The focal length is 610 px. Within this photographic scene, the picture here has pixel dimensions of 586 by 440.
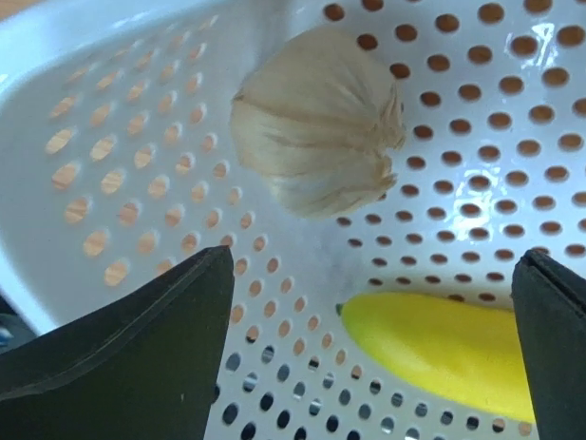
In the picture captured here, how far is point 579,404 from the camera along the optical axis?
3.76 inches

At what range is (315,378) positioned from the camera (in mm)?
246

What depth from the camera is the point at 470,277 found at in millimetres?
217

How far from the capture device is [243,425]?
220 mm

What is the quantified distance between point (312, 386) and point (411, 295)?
0.180 feet

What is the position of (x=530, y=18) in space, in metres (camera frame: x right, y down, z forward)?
(0.060, -0.051, 0.146)

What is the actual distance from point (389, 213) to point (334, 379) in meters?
0.08

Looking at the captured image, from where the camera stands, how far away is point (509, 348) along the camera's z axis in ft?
0.66

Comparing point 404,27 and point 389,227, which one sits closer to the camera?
point 404,27

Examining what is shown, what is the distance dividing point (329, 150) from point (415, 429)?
6.12 inches

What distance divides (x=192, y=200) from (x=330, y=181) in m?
0.05

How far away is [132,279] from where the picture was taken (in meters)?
0.18

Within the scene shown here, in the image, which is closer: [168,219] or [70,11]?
[70,11]

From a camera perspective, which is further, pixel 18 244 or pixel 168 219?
pixel 168 219

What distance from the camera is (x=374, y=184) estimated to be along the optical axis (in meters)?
0.16

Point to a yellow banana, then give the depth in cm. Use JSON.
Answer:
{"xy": [461, 352], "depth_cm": 20.6}

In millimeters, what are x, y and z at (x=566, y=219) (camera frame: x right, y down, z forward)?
(86, 0, 183)

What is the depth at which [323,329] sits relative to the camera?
0.814 ft
